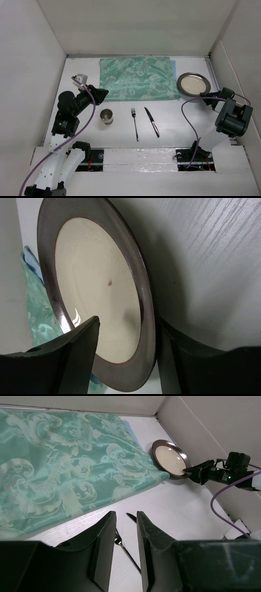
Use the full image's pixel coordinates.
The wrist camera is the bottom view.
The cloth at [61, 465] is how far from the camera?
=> ~46.4 cm.
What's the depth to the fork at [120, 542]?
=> ~44.2 cm.
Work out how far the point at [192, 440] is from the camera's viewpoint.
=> ~83.9 cm.
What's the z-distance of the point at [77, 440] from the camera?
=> ~52.9 cm.
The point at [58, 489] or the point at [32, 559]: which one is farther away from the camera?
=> The point at [58, 489].
